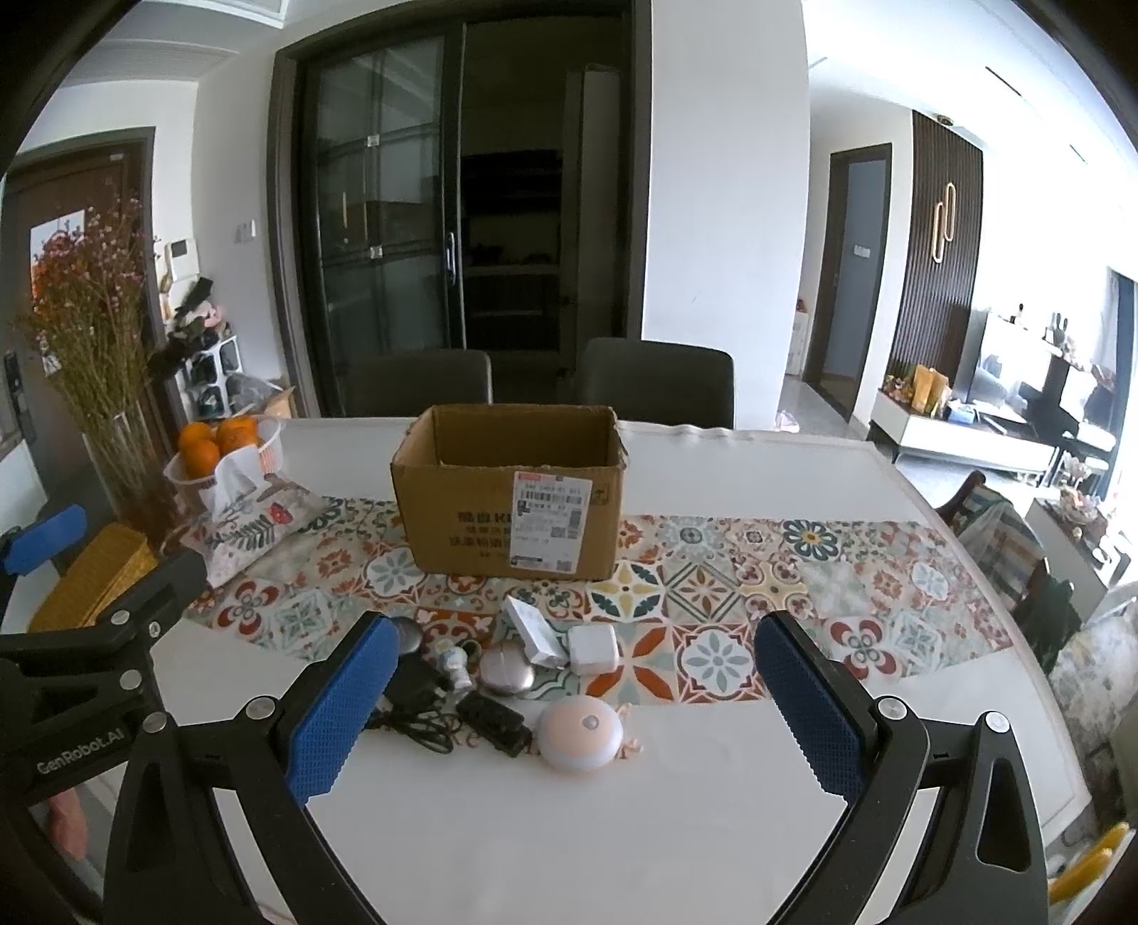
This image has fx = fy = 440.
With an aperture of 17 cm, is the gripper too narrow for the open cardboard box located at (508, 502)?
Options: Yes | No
Yes
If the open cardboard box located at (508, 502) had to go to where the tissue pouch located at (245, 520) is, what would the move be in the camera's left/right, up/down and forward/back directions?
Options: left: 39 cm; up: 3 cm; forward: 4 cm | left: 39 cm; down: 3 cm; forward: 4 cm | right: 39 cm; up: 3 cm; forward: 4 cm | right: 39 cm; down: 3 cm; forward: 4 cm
left: 39 cm; down: 3 cm; forward: 4 cm
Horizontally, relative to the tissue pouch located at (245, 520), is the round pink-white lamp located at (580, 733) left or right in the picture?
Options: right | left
right
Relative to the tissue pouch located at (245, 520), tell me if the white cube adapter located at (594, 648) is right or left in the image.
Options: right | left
right
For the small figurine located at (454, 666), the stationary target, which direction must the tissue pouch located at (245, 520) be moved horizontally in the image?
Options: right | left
right
